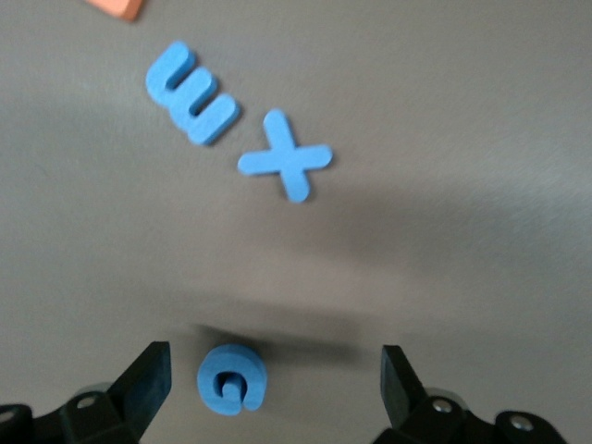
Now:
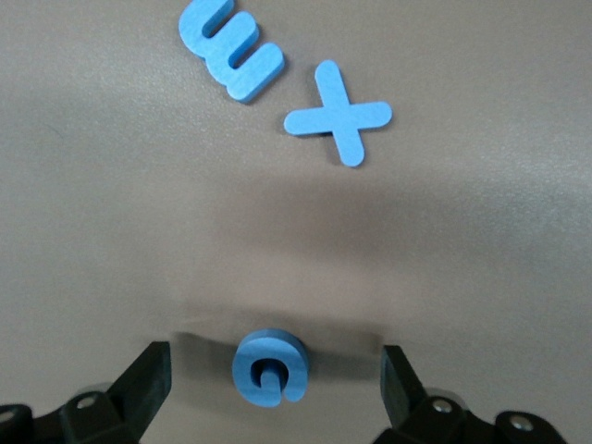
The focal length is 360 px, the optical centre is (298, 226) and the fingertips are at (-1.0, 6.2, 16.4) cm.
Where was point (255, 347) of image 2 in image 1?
[217, 361]
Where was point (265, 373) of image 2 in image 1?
[226, 384]
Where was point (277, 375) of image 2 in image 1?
[237, 386]
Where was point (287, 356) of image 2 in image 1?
[245, 369]
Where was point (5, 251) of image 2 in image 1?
out of view
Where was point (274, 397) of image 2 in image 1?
[234, 406]
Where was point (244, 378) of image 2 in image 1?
[208, 389]
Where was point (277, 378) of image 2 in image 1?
[237, 389]
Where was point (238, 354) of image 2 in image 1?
[202, 366]
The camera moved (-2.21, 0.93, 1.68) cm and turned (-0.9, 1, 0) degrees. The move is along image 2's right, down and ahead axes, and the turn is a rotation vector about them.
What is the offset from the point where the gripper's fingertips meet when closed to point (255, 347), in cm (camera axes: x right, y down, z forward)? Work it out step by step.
Match in image 1: (217, 361)
Lens distortion: small
Without the rotation = (217, 361) rotated by (0.9, -1, 0) degrees = (211, 355)
Disparity in x = 211 - 255 = -44 px
Pixels from centre = 211 - 298 = -87 px
Depth = (focal length * move right - pixels from centre * move ahead) / disparity = (360 * (-2.21) - (-87) * 1.68) / (-44) = (-795.6 - (-146.16)) / (-44) = -649.44 / (-44) = 14.8 cm
Right of the camera = (x - centre x) * depth / focal length = (255 - 298) * 14.8 / 360 = -1.8 cm
Down from the camera = (y - centre y) * depth / focal length = (347 - 226) * 14.8 / 360 = 5.0 cm
From the fingertips = (right, down, depth) - fingertips = (-1.8, 5.0, 14.8) - (-1.0, 6.2, 16.4) = (-0.8, -1.2, -1.6) cm
Between the fingers? maybe
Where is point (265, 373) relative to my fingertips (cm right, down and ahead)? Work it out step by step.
Match in image 1: (226, 384)
Lens distortion: small
Without the rotation = (226, 384) rotated by (0.9, -1, 0) degrees = (220, 378)
Disparity in x = 220 - 265 = -45 px
Pixels from centre = 220 - 298 = -78 px
Depth = (focal length * move right - pixels from centre * move ahead) / disparity = (360 * (-2.21) - (-78) * 1.68) / (-45) = (-795.6 - (-131.04)) / (-45) = -664.56 / (-45) = 14.8 cm
Right of the camera = (x - centre x) * depth / focal length = (265 - 298) * 14.8 / 360 = -1.4 cm
Down from the camera = (y - centre y) * depth / focal length = (373 - 226) * 14.8 / 360 = 6.0 cm
From the fingertips = (right, down, depth) - fingertips = (-1.4, 6.0, 14.8) - (-1.0, 6.2, 16.4) = (-0.4, -0.2, -1.6) cm
Between the fingers? yes
